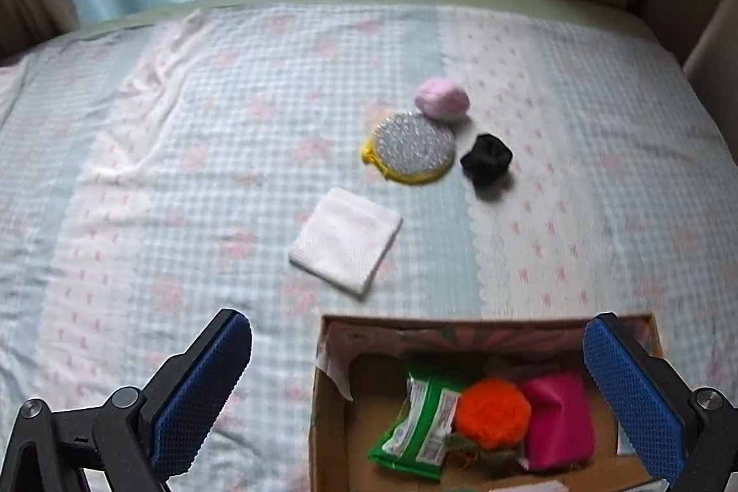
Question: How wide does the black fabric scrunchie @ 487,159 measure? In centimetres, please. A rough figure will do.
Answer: around 7 cm

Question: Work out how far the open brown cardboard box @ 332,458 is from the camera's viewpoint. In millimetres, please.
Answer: around 285 mm

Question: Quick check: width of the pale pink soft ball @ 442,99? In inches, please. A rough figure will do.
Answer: around 3 in

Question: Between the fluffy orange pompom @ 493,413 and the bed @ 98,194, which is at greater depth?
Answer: the bed

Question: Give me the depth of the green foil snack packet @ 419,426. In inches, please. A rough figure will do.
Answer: around 13 in

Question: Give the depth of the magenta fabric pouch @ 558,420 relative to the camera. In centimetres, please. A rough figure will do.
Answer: around 32 cm

